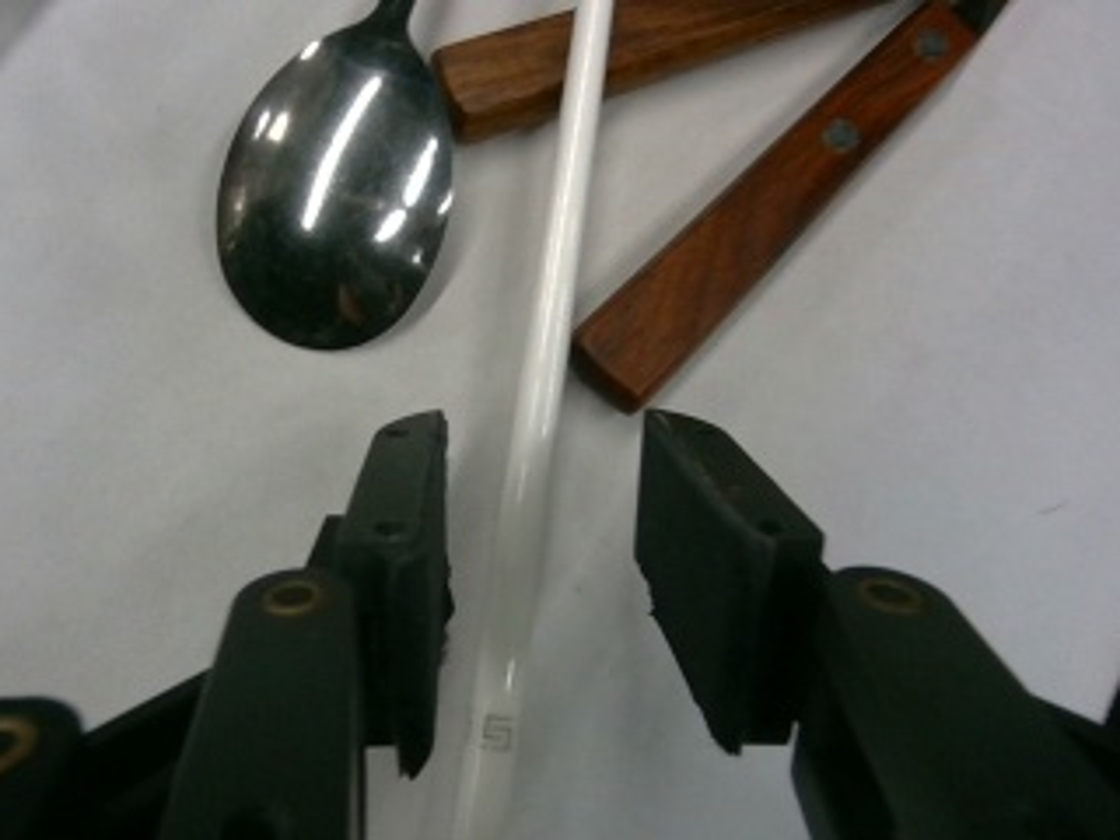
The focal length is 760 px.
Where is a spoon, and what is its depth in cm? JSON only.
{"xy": [337, 180], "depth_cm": 12.0}
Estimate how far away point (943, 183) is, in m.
0.142
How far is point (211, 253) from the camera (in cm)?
12.7
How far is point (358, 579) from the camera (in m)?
0.070
